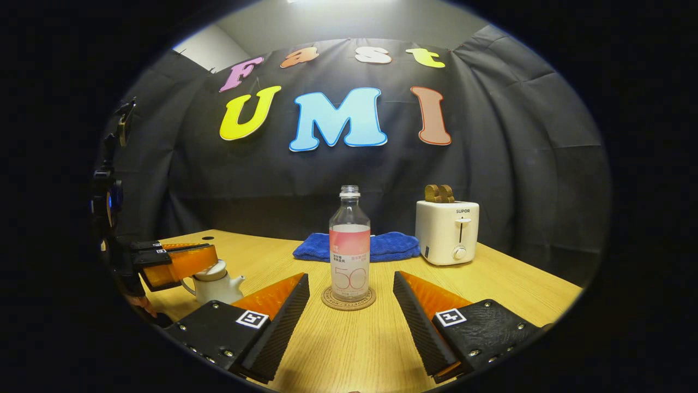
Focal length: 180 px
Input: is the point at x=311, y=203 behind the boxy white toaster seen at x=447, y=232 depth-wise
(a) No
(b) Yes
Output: (b) Yes
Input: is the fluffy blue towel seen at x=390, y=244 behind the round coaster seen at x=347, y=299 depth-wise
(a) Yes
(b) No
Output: (a) Yes
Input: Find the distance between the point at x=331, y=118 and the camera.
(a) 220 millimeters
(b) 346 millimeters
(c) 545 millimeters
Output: (c) 545 millimeters
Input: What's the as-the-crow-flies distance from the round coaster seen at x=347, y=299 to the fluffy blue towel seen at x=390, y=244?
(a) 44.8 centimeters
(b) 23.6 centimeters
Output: (b) 23.6 centimeters
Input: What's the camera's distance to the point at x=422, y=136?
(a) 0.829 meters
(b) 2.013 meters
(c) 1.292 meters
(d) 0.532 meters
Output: (d) 0.532 meters
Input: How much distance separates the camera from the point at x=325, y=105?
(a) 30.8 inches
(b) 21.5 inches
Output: (b) 21.5 inches
